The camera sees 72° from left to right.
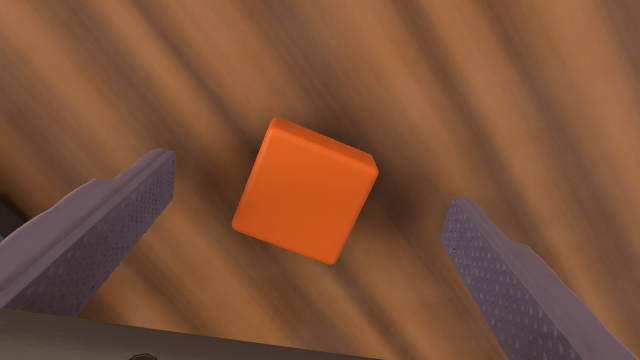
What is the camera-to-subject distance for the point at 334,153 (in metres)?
0.18

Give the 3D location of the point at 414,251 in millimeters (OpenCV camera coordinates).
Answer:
(51, 38, 237)

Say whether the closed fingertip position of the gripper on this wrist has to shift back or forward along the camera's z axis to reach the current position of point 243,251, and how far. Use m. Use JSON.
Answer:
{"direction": "forward", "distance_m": 0.028}

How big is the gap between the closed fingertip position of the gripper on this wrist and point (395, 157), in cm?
4.7

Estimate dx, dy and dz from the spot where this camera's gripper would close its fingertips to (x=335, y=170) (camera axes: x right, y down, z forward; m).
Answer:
(0.010, -0.012, -0.025)

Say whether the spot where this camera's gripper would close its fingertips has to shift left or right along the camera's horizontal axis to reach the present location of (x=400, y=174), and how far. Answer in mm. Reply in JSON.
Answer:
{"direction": "right", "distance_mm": 44}

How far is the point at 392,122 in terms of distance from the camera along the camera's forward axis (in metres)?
0.21

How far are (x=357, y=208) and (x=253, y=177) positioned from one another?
46 millimetres

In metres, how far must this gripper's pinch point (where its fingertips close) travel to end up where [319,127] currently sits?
0.03

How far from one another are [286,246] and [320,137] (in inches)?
1.98

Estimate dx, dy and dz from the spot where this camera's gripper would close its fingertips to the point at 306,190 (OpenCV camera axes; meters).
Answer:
(-0.002, -0.004, -0.023)

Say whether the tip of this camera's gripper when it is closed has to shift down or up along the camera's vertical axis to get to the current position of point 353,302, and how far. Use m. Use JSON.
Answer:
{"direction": "down", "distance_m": 0.061}

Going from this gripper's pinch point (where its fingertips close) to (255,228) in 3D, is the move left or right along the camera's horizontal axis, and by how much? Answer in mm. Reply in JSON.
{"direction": "left", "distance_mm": 25}

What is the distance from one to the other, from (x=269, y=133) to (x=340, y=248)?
0.06 m

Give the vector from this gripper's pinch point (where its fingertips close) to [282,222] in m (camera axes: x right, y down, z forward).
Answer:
(-0.013, 0.010, -0.018)

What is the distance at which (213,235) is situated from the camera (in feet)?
0.76

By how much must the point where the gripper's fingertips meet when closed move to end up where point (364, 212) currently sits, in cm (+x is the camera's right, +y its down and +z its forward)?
(2.7, 0.9, 2.1)

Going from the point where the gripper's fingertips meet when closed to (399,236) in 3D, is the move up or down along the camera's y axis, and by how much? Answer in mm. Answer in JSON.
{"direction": "down", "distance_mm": 22}

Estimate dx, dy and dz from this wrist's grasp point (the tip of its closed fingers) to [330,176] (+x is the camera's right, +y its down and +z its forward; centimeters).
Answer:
(0.8, -1.0, -2.5)

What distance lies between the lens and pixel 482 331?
0.836ft
